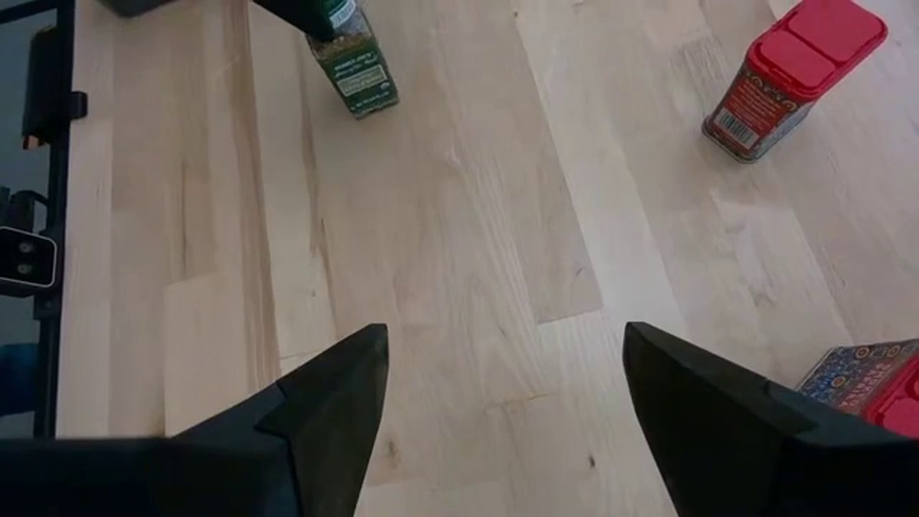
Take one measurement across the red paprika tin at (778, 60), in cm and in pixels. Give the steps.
Actual size: about 4.7 cm
Edge pixels: (757, 39), (816, 99)
Size in the image = sqrt((816 - 757)^2 + (99 - 39)^2) = 84 px
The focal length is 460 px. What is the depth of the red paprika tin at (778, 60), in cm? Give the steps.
Distance from the camera = focal length * actual size / size in the image = 460 * 4.7 / 84 = 25.7 cm
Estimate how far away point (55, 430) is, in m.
0.35
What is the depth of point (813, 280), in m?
0.30
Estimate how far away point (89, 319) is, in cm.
37.1
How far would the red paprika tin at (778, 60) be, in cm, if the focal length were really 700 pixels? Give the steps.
Distance from the camera = focal length * actual size / size in the image = 700 * 4.7 / 84 = 39.2 cm
